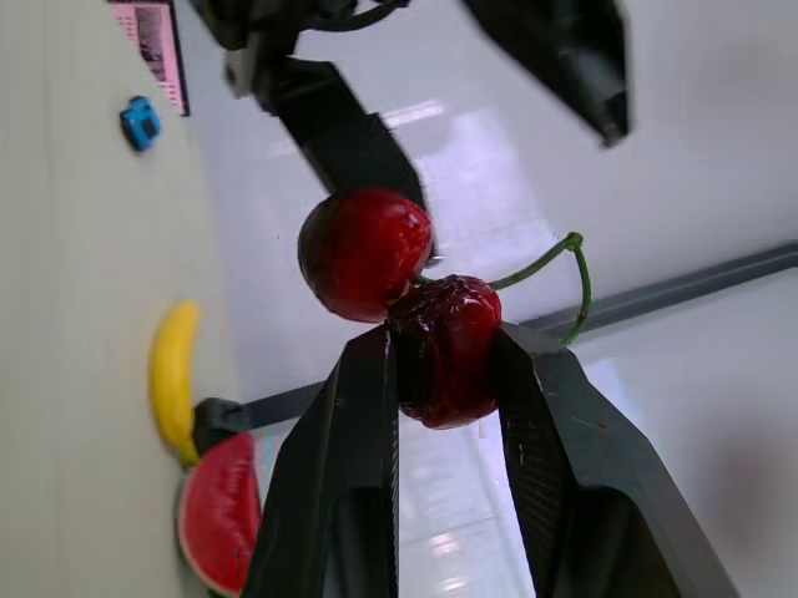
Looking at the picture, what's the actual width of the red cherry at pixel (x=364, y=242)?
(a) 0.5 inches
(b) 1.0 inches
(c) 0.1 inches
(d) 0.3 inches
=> b
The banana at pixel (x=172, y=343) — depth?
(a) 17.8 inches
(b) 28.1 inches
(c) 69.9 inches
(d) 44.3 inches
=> a
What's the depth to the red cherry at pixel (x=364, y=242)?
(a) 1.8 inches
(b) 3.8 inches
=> b
